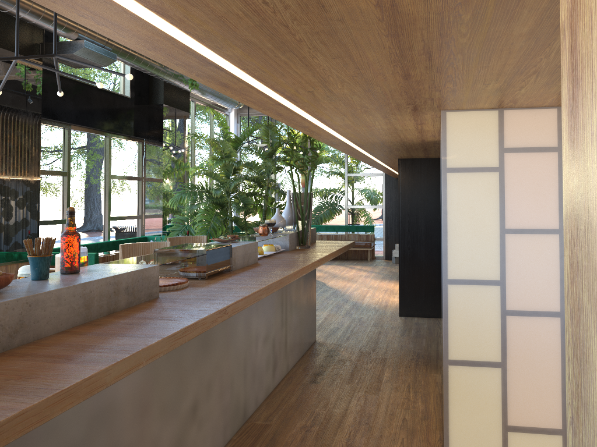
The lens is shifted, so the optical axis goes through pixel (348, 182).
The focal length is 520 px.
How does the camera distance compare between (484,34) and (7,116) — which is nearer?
(484,34)

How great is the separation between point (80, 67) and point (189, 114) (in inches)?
136

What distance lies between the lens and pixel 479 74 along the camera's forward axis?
217 cm

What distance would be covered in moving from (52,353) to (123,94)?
8.25 meters

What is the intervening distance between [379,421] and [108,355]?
8.05ft

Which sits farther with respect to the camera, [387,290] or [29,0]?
[387,290]

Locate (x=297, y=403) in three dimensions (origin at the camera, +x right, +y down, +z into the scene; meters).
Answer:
(-0.37, 1.63, 3.82)

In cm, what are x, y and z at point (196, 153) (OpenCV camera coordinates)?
(-345, -66, 1178)

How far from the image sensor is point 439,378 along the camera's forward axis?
4.34 meters

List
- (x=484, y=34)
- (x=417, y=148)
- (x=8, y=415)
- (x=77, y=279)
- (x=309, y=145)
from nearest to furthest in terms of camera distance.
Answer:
1. (x=8, y=415)
2. (x=484, y=34)
3. (x=77, y=279)
4. (x=417, y=148)
5. (x=309, y=145)

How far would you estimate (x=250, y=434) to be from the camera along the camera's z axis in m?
3.31

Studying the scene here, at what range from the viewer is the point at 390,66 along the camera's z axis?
2037 mm

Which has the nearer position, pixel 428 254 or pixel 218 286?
pixel 218 286

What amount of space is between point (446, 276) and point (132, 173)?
7738mm

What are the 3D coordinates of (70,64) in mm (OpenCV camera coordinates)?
(-3738, -1588, 6964)

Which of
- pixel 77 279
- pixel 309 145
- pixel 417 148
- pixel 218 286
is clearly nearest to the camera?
pixel 77 279

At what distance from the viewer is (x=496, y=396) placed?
2.94 metres

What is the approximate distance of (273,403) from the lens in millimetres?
3821

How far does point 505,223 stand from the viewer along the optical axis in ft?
9.73

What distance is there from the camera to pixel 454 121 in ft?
9.96

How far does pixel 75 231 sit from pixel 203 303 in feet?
2.00

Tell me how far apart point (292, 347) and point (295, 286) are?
1.75 ft

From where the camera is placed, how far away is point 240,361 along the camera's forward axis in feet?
11.2
